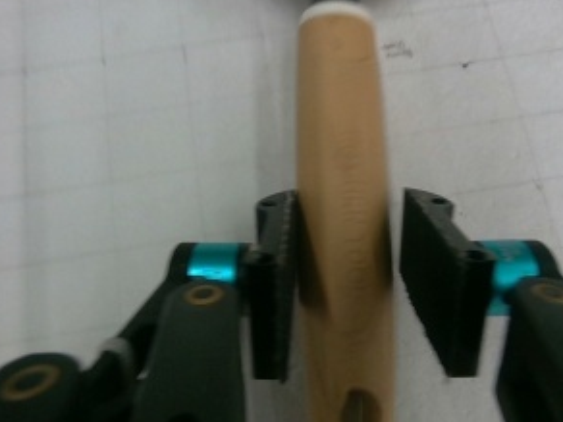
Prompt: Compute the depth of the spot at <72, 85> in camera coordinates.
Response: 12.8 centimeters

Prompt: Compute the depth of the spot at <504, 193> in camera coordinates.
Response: 11.3 centimeters

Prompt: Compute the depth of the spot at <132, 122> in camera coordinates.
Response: 12.4 centimeters

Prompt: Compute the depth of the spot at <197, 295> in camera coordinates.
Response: 6.7 centimeters

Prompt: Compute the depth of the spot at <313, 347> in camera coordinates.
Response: 8.3 centimeters

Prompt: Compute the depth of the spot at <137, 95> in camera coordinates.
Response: 12.6 centimeters

